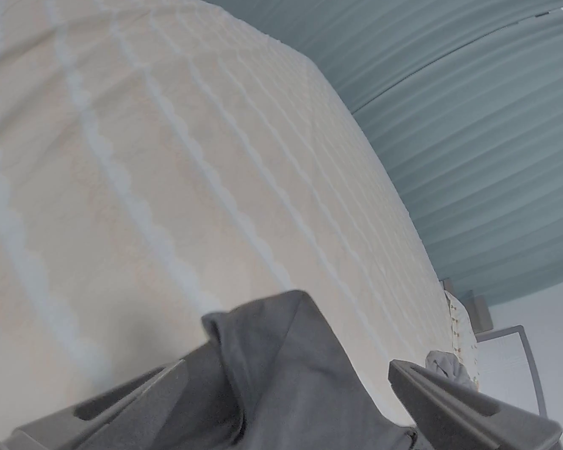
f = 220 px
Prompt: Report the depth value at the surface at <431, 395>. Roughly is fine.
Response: approximately 0.05 metres

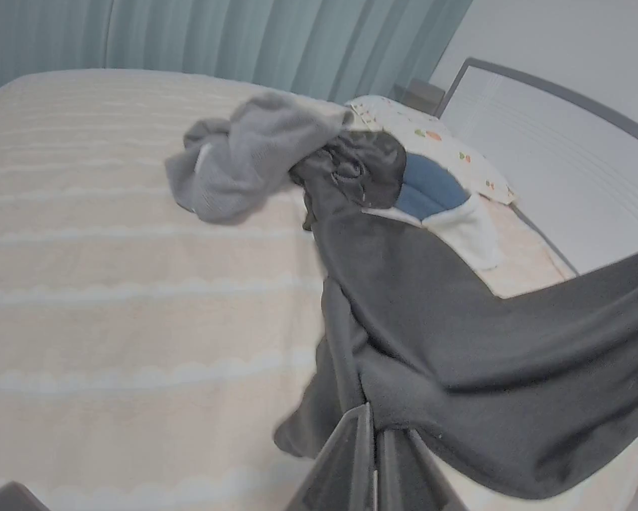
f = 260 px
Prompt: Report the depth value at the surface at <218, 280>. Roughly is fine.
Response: approximately 0.23 metres

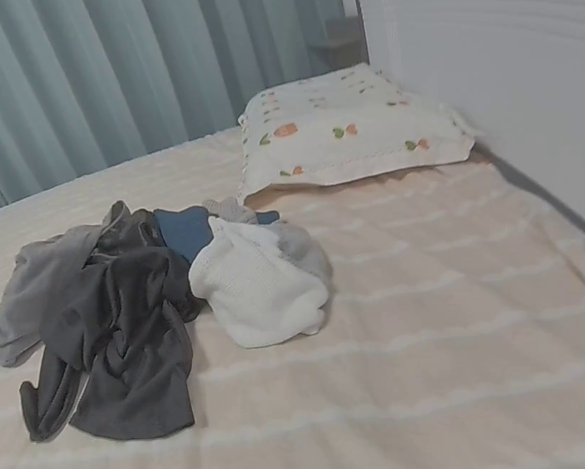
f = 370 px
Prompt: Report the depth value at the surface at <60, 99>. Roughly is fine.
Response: approximately 1.36 metres

